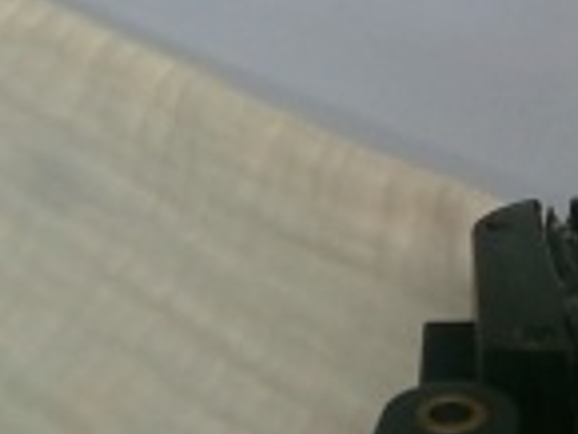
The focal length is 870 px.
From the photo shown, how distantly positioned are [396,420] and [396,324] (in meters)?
0.087

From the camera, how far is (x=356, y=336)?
15.8 centimetres

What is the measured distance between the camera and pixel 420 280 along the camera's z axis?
0.160m

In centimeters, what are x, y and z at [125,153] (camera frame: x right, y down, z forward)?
(-3.2, -1.3, 19.1)

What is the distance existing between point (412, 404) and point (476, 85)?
0.392ft

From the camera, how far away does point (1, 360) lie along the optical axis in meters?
0.173

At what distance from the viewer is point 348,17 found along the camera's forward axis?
7.75 inches

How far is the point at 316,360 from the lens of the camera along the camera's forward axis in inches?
6.21

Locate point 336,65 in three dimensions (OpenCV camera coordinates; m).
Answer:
(0.011, -0.033, 0.191)

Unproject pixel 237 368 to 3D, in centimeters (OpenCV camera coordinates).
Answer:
(-0.8, 2.7, 16.1)

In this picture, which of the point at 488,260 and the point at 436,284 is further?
the point at 436,284

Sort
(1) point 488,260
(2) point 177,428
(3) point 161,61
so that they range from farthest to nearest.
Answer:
1. (3) point 161,61
2. (2) point 177,428
3. (1) point 488,260

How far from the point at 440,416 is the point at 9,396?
0.116 m

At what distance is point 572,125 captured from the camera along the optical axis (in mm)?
170

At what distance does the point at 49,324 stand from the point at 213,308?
0.101 feet

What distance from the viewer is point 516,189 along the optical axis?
166 millimetres

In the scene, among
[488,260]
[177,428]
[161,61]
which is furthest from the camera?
[161,61]

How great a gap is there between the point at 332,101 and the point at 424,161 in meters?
0.025

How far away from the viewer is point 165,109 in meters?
0.194

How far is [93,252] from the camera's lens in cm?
18.0

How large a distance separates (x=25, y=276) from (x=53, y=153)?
29mm

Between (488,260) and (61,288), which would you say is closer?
(488,260)
